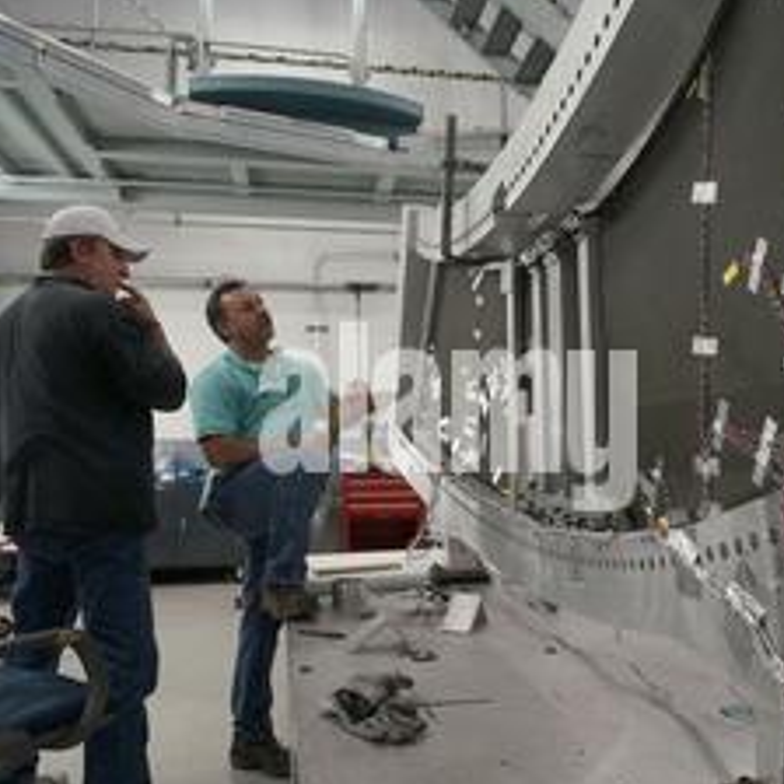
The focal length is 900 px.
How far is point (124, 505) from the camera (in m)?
2.30
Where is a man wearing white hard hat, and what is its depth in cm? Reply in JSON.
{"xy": [85, 509], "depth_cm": 225.5}
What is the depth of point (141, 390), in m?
2.30
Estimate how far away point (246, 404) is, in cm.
290.7
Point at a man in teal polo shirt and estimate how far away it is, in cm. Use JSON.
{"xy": [260, 495], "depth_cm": 280.4}
